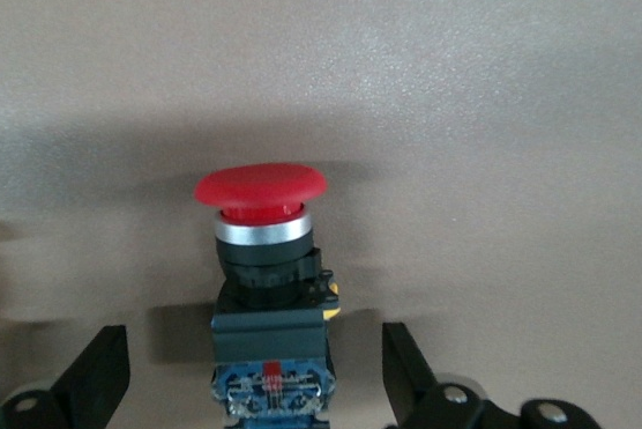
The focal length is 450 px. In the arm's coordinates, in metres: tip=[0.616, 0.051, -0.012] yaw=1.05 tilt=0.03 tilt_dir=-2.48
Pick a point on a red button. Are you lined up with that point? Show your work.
Red button: pixel (254, 194)
Going straight down, the gripper lands at: (255, 333)
Gap right in the picture ~ 0.004 m
Gap up in the picture ~ 0.056 m
Picture right, in the arm's axes = (cos(yaw), sin(yaw)) = (cos(1.05), sin(1.05)) = (0.498, 0.867)
Picture up, in the arm's axes = (-sin(yaw), cos(yaw)) = (-0.867, 0.498)
Move = gap right * picture right + gap up * picture up = 0.004 * (0.498, 0.867) + 0.056 * (-0.867, 0.498) = (-0.047, 0.031) m
Goal = tip + move = (0.616, 0.051) + (-0.047, 0.031) = (0.569, 0.082) m
Length of the move = sqrt((-0.047)**2 + 0.031**2) = 0.056 m
Lined up (within 0.02 m)? 0.056 >= 0.02, so no
